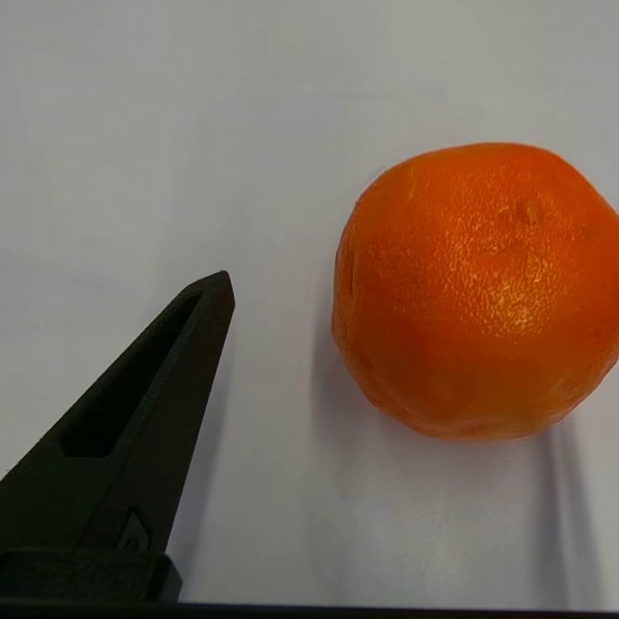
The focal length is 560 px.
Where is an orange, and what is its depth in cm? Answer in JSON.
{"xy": [485, 278], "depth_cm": 11.5}
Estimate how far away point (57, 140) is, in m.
0.212
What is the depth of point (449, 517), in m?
0.157
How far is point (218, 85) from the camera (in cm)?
23.5
